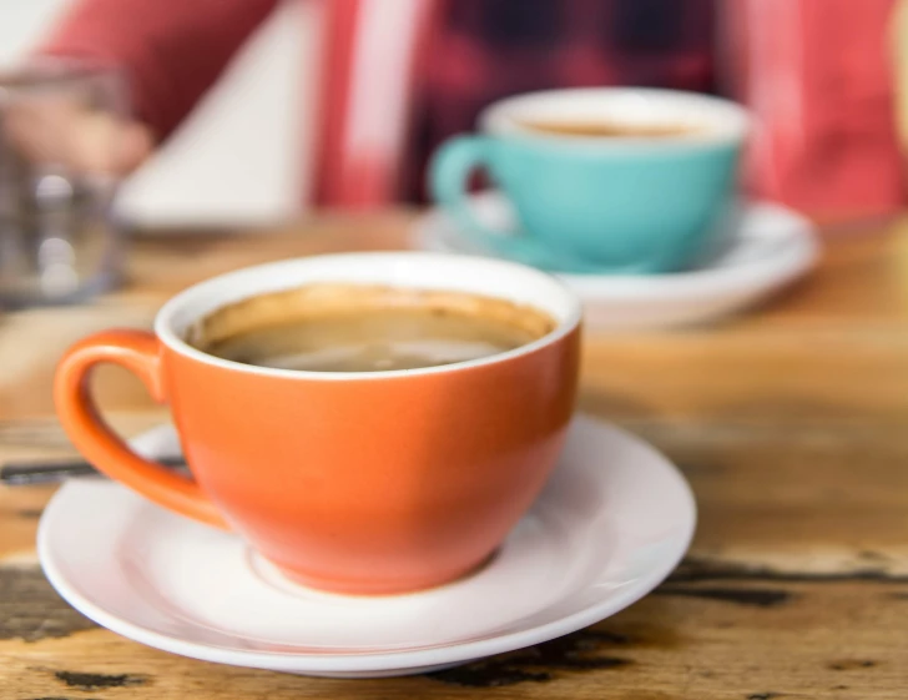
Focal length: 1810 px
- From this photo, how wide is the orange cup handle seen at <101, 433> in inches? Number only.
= 0.9
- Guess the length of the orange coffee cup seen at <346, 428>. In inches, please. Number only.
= 4.3
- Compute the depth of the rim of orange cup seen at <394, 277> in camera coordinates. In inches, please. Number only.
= 18.2
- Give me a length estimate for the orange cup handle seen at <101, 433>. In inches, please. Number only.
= 2.0
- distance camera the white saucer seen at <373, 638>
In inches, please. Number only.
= 15.1
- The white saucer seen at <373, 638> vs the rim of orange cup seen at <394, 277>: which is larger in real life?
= white saucer
